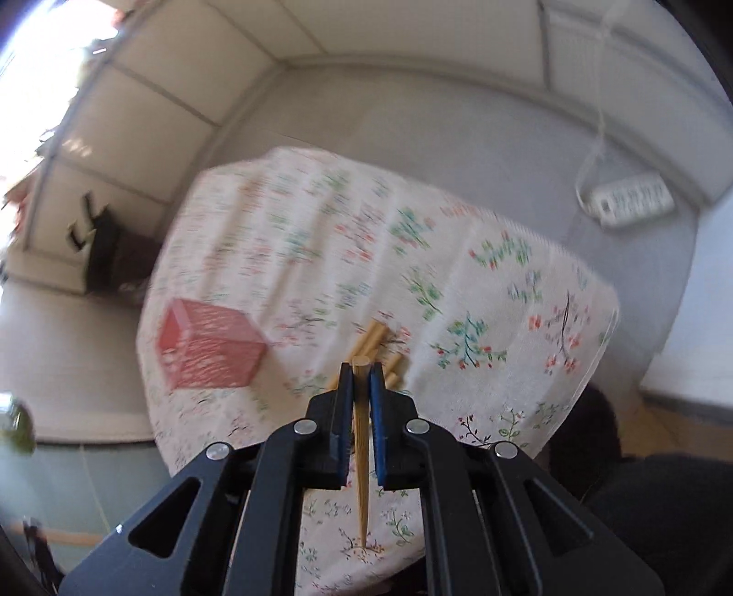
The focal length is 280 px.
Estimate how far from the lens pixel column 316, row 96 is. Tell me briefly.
77.6 cm or so.

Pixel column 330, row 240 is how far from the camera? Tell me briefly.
28.1 cm from the camera.

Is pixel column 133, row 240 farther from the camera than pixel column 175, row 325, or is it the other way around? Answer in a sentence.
Pixel column 133, row 240, it's more distant.

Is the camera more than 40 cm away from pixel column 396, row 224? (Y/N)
N

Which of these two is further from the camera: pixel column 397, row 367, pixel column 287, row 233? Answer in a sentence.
Pixel column 287, row 233 is more distant.

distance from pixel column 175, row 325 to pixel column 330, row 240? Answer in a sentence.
The distance is about 19.6 cm.

